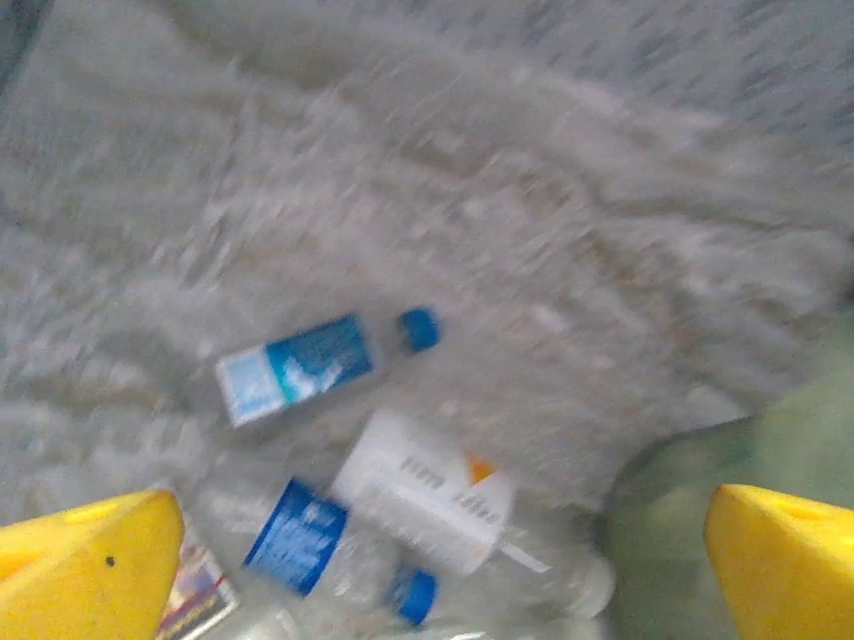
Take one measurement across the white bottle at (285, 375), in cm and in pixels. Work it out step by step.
Real span ≈ 17.4 cm
Edge pixels: (197, 407), (438, 321)
Apparent span = √((438 - 197)² + (407 - 321)²) = 256 px
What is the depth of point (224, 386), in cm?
30.8
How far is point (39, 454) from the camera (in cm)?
32.6
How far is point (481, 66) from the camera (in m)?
0.498
